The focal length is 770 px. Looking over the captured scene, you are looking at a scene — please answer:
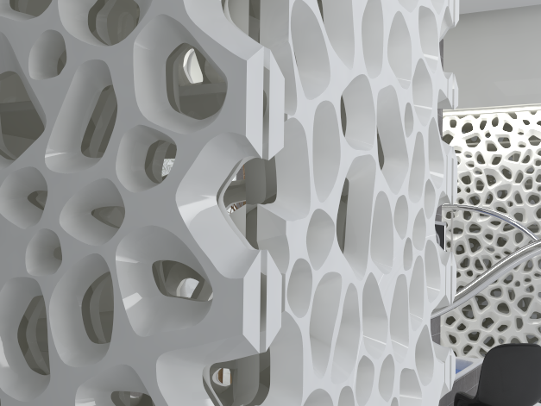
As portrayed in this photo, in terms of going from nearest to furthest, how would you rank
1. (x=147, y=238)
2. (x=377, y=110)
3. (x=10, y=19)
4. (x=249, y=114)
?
1. (x=249, y=114)
2. (x=147, y=238)
3. (x=10, y=19)
4. (x=377, y=110)

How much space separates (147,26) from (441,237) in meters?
4.11

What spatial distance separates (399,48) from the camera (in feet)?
5.81

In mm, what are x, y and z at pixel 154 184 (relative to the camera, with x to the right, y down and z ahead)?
(-177, -29, 1178)

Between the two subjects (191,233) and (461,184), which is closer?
(191,233)

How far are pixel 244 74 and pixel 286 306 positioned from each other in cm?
35

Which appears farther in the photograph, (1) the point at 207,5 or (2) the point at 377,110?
(2) the point at 377,110

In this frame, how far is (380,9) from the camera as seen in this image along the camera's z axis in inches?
62.5

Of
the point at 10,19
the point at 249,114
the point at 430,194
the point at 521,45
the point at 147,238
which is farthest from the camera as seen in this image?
the point at 521,45

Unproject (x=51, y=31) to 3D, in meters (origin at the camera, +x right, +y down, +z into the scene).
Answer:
(-0.35, -0.27, 1.24)

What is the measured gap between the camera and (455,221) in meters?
8.71

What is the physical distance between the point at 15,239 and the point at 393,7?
927mm

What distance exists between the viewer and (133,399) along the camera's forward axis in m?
2.55

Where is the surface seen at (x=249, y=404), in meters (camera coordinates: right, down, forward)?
(-0.03, 0.34, 1.26)

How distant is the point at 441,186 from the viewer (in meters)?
2.01

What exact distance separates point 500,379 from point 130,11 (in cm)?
343

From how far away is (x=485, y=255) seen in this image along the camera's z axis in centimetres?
854

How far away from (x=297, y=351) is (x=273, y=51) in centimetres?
47

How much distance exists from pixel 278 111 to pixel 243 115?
4.0 inches

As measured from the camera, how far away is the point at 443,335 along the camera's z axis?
8.68m

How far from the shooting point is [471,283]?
341cm

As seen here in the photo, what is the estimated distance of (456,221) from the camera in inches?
343
